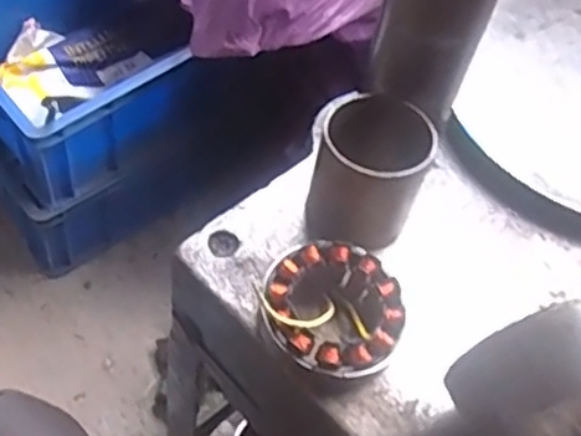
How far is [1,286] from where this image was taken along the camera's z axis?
0.965 meters

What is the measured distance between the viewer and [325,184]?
0.528 meters

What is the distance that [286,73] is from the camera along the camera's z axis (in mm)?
954

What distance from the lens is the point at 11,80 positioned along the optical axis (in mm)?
964

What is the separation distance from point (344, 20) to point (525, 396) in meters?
0.488

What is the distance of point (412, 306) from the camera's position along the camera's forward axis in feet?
1.760

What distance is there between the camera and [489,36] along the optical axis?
2.113 feet

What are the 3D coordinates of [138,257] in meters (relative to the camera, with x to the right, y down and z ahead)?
(-0.210, 0.054, 1.009)

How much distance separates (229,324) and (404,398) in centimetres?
12.3

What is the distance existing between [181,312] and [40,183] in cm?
35.1

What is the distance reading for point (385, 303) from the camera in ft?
1.584

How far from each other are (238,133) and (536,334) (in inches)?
24.96

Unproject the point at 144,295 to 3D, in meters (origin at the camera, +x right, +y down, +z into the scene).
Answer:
(-0.195, 0.101, 0.976)

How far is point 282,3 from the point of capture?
0.734 metres

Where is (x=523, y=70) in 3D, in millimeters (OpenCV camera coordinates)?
(174, -117, 630)

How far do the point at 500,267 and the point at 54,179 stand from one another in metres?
0.507

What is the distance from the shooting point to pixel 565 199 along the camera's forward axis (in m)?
0.572
